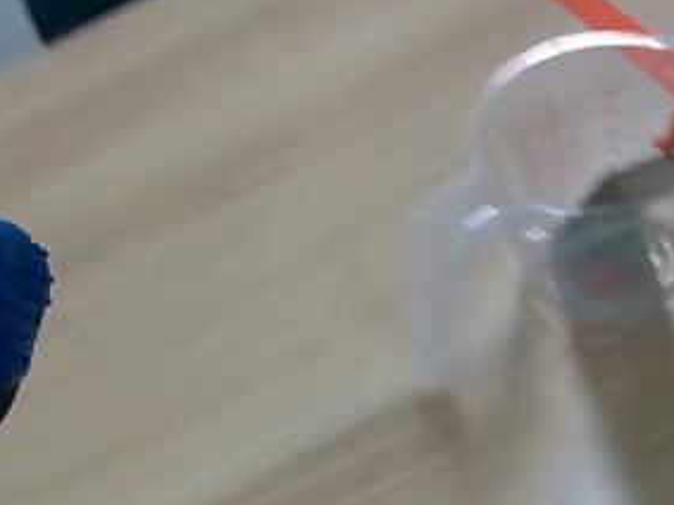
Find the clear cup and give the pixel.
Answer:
[587, 182]

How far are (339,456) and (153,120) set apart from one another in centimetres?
26.4

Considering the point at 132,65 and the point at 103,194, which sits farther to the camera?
the point at 132,65

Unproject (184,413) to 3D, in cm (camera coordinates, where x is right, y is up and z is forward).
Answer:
(-6.7, -7.1, 41.6)

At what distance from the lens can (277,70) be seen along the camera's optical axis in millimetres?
556

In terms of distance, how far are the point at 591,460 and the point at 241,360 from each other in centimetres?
16.0

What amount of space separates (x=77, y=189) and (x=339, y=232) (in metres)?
0.172

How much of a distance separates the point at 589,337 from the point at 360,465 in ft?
0.349

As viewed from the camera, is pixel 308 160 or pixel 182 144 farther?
pixel 182 144

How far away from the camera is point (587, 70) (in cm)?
37.0

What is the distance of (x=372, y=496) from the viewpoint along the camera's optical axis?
36.5 cm

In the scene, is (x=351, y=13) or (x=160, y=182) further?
(x=351, y=13)

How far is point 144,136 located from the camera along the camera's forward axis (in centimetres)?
55.1

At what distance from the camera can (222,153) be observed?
52.1 centimetres

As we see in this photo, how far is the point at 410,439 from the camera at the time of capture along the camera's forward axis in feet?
1.233

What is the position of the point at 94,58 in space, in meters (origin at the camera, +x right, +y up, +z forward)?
(-0.162, 0.130, 0.621)

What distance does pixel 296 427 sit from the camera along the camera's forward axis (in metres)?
0.395

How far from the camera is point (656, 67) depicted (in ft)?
1.169
